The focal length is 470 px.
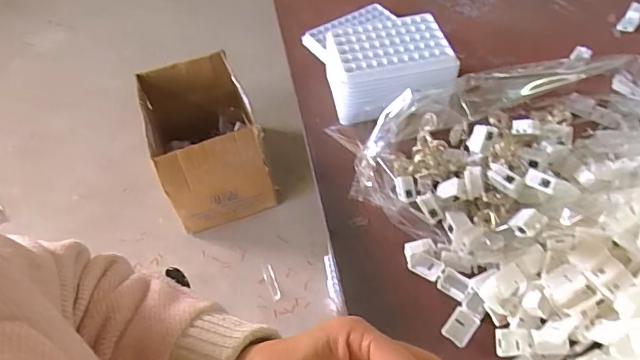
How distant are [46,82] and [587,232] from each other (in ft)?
6.411

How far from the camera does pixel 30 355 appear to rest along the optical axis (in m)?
0.222

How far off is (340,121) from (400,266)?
192 mm

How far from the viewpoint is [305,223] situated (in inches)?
52.57

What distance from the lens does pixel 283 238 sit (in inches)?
52.01

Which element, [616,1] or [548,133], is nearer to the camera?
[548,133]

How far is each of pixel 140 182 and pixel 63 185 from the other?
0.956 ft

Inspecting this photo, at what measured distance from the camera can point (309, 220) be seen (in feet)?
4.379

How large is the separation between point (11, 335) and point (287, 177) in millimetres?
1346

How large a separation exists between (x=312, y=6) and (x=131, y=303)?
0.500 meters

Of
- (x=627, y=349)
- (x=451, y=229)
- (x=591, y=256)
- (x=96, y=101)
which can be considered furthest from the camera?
(x=96, y=101)

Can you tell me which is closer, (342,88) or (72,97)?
(342,88)

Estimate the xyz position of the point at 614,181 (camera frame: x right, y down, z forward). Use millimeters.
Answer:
(247, 1, 390)

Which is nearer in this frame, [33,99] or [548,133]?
[548,133]

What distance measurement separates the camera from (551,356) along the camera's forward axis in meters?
0.358

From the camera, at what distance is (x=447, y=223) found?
416mm

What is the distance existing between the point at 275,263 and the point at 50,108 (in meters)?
1.086

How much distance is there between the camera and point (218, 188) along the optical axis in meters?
1.215

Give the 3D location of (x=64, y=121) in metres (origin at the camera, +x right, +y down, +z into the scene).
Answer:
(-0.906, -0.207, 1.651)

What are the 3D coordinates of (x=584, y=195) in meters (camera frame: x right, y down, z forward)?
(0.228, 0.014, 0.402)

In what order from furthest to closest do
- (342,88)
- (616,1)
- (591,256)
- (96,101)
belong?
(96,101), (616,1), (342,88), (591,256)

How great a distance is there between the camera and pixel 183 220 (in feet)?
4.347

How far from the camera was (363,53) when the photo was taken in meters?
0.516
